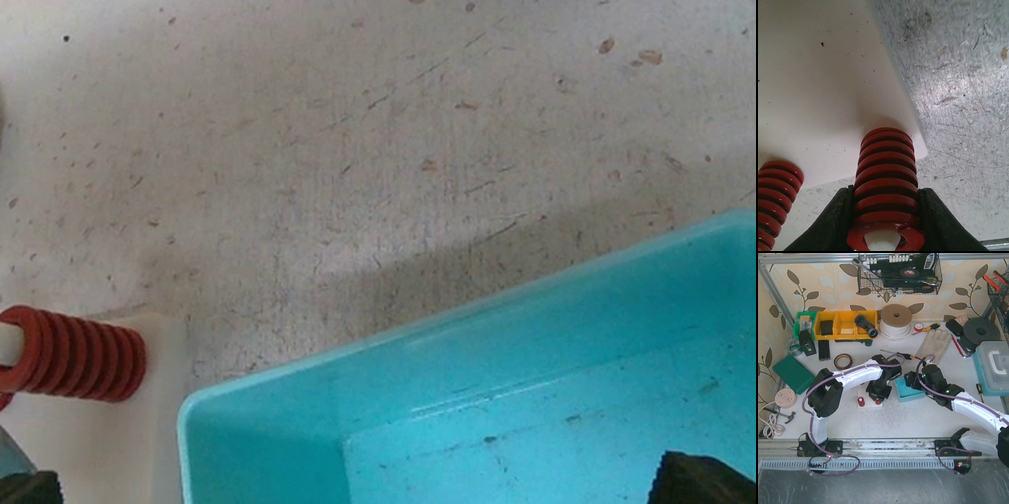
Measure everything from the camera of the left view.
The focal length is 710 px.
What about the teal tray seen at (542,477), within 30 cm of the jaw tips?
Yep.

